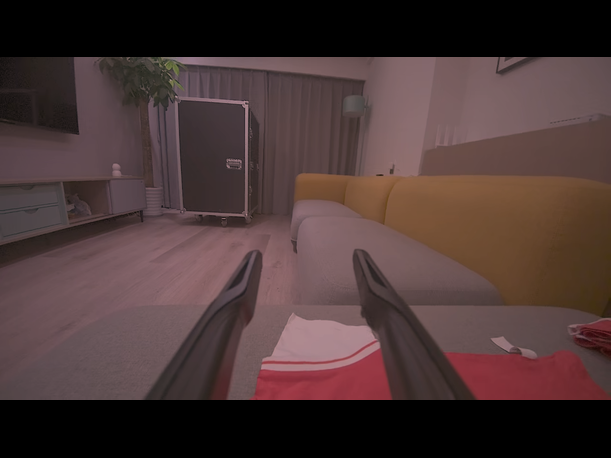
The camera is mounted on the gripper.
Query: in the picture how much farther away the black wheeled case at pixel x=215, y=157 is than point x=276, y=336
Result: Seen from the camera, the black wheeled case at pixel x=215, y=157 lies further off than point x=276, y=336 by about 6.8 feet.
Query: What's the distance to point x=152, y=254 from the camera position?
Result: Along the camera's viewing axis, point x=152, y=254 is 5.5 feet out.
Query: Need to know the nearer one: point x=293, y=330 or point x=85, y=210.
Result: The nearer to the camera, of point x=293, y=330 and point x=85, y=210, is point x=293, y=330.
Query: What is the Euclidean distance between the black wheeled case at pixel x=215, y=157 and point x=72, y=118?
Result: The actual distance between the black wheeled case at pixel x=215, y=157 and point x=72, y=118 is close to 3.9 feet.
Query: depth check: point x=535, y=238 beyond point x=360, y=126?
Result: Nope.
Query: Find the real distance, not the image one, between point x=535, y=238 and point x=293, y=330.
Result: The real-world distance between point x=535, y=238 and point x=293, y=330 is approximately 2.4 feet.
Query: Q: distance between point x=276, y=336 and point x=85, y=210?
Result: The distance from point x=276, y=336 to point x=85, y=210 is 8.3 feet.
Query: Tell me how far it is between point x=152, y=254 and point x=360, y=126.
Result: The segment joining point x=152, y=254 and point x=360, y=126 has a length of 10.7 feet.
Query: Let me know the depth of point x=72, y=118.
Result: From the lens, point x=72, y=118 is about 6.2 feet away.
